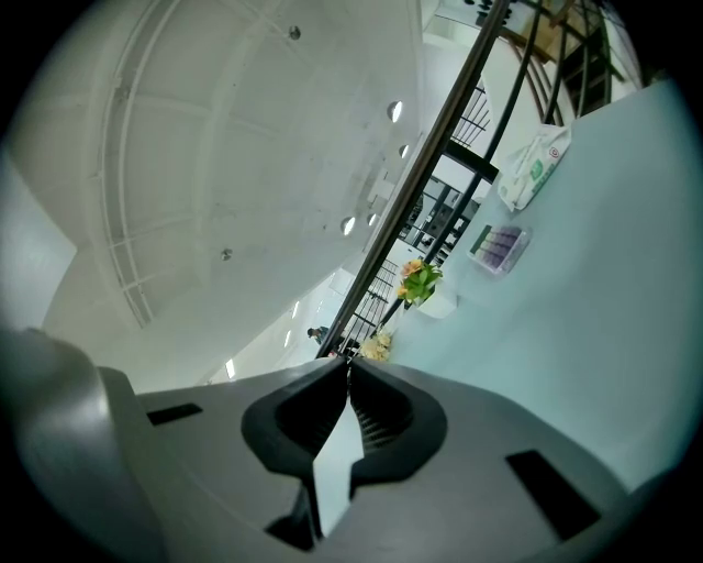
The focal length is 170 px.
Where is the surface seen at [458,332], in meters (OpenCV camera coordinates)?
(0.196, 0.101, 0.268)

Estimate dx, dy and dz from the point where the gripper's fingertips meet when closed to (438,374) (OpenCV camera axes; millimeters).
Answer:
(160, 118, 144)

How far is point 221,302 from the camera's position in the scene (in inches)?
90.88

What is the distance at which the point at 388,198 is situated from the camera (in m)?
5.85

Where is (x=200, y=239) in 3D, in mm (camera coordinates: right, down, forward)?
(-2248, -573, 1915)

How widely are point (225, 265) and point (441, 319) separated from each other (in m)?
3.12

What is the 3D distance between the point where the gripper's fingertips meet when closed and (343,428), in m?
0.61

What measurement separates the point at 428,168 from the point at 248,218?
9.734ft

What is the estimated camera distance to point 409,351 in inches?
16.61

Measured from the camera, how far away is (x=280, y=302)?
333.1 centimetres

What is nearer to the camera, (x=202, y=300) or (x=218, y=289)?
(x=202, y=300)

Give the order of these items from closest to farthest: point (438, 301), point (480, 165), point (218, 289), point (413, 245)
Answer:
1. point (438, 301)
2. point (480, 165)
3. point (218, 289)
4. point (413, 245)

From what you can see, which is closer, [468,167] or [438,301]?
[438,301]

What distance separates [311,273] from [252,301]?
1.82 meters

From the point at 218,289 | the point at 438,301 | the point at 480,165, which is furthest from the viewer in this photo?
the point at 218,289

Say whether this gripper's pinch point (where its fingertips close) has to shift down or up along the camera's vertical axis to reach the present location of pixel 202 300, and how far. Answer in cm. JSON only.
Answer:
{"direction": "down", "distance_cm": 29.9}

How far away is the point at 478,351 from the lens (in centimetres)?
19.7

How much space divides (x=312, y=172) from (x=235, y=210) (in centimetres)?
189.6

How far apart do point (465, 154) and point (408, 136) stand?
587.6 cm

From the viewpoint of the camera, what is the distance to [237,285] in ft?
8.78

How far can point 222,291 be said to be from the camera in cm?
237.5

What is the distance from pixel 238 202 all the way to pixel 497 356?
125.09 inches

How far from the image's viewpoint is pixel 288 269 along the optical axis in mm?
3691

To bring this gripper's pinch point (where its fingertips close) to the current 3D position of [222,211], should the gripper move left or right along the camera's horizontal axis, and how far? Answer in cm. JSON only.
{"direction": "left", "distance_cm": 199.2}

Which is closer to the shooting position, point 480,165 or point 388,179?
point 480,165

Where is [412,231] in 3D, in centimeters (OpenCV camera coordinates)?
(245.0, -189.8, 644.0)

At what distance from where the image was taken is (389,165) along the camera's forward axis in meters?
4.95
